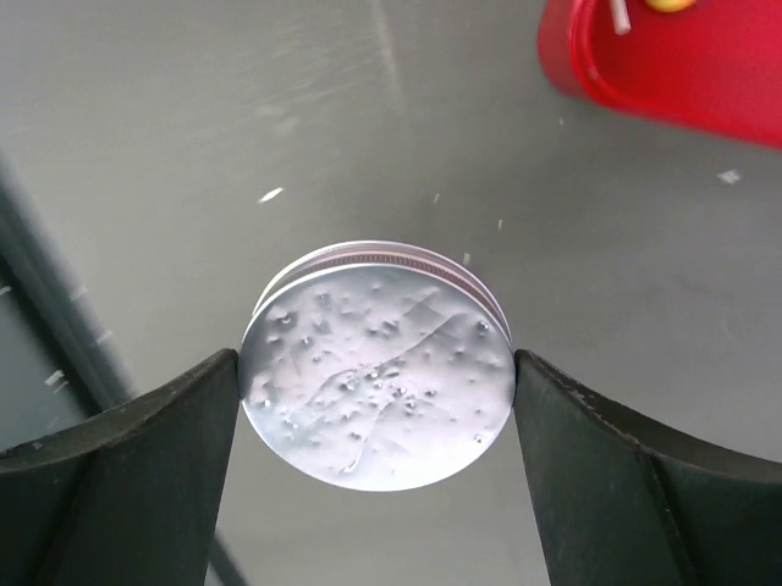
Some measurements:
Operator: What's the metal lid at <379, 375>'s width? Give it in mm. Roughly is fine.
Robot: 80
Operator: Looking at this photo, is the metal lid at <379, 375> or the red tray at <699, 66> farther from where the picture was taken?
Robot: red tray
